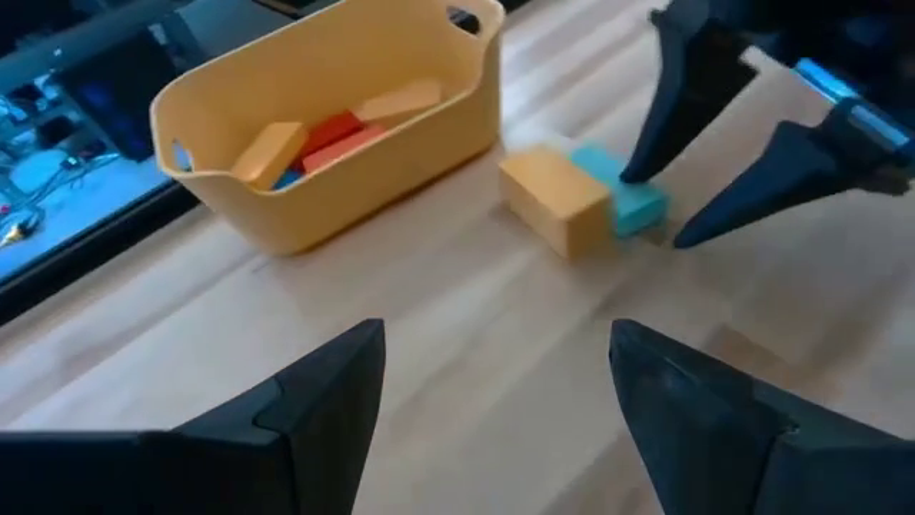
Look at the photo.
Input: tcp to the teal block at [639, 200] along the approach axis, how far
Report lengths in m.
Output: 0.130
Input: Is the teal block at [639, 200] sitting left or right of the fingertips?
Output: right
